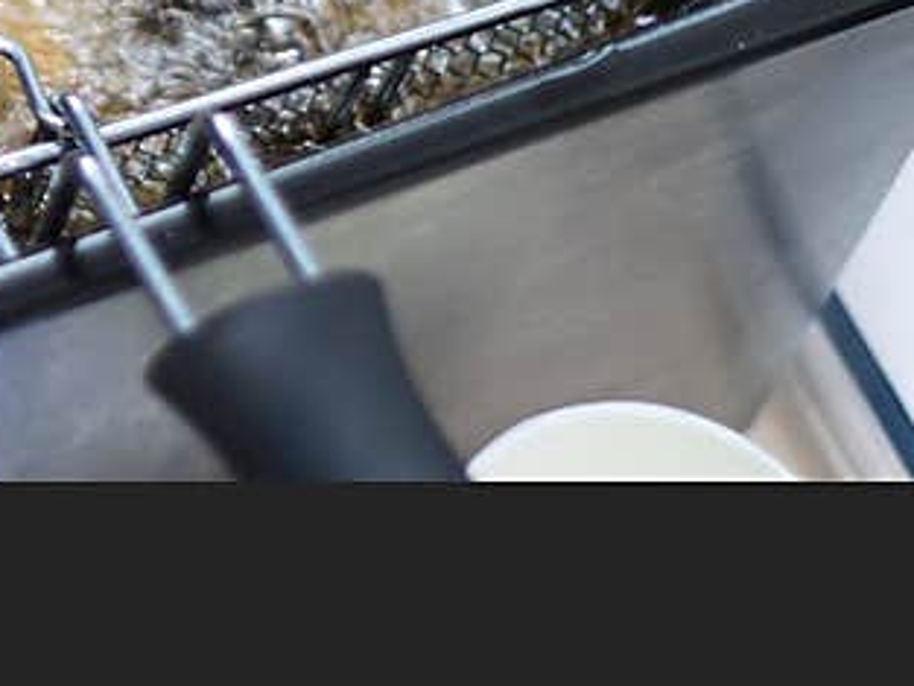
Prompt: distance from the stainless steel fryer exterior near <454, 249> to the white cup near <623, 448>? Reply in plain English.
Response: I'd say 49 mm.

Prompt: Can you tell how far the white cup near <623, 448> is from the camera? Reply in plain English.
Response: Somewhere near 673 mm.

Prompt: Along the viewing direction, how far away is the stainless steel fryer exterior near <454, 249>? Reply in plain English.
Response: It's about 642 mm away.

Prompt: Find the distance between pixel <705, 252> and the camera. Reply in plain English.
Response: I'd estimate 679 mm.

